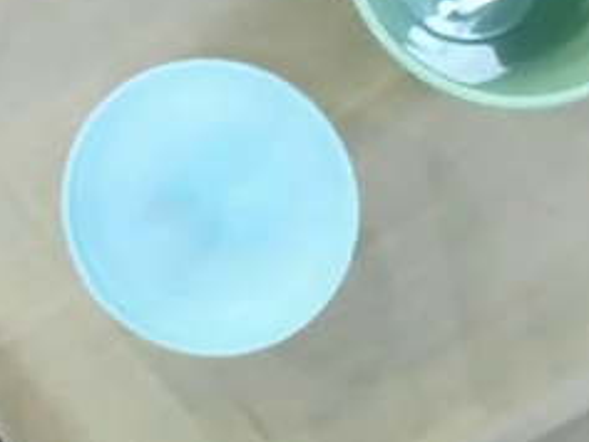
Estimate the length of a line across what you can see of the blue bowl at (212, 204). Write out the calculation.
Real span ≈ 11.2 cm
Edges: (211, 60), (211, 356)
Apparent span = 356 - 60 = 296 px
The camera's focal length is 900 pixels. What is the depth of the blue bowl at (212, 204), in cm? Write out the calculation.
Depth = focal length * real span / apparent span = 900 * 11.2 / 296 = 34.1 cm
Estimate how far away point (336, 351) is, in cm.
38.2
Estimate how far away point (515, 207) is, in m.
0.373
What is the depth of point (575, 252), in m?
0.377
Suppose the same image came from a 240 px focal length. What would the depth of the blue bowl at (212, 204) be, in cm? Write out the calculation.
Depth = focal length * real span / apparent span = 240 * 11.2 / 296 = 9.1 cm
